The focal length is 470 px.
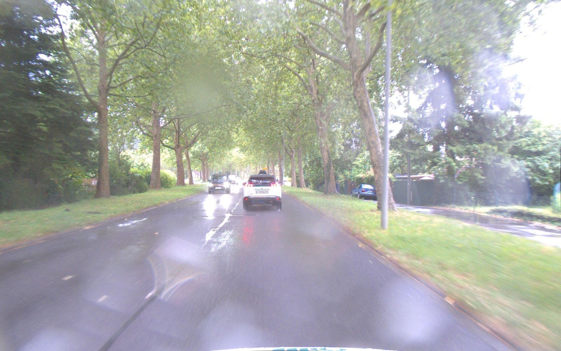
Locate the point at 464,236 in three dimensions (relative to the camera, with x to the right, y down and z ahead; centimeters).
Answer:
(445, 150, 1168)

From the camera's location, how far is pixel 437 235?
11.5 metres

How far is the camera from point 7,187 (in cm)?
2517

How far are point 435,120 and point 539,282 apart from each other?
2380 cm

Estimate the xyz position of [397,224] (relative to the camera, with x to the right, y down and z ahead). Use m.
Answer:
(3.24, 1.43, 13.62)

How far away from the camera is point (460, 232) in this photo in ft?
41.9

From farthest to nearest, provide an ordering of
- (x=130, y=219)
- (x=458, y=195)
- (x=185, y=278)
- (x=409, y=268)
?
(x=458, y=195) → (x=130, y=219) → (x=409, y=268) → (x=185, y=278)

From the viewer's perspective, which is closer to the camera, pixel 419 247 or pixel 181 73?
pixel 419 247

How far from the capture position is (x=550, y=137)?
29762mm

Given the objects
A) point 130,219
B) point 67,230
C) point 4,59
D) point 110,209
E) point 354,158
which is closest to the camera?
point 67,230

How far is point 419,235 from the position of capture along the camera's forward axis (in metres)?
10.9

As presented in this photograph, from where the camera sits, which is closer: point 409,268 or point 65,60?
point 409,268

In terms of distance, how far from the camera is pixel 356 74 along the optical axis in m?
18.8

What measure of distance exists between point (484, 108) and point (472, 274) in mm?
26479

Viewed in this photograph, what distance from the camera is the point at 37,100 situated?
1025 inches

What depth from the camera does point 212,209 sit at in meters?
21.7

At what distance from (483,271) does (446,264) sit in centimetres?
84

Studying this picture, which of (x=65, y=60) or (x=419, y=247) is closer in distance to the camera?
(x=419, y=247)

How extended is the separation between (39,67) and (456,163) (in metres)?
25.1

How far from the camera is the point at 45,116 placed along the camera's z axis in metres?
22.6

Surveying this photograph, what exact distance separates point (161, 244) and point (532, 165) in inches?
1024

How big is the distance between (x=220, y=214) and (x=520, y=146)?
21.0 m

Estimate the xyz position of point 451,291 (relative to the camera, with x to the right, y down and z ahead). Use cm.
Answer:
(216, 147, 614)
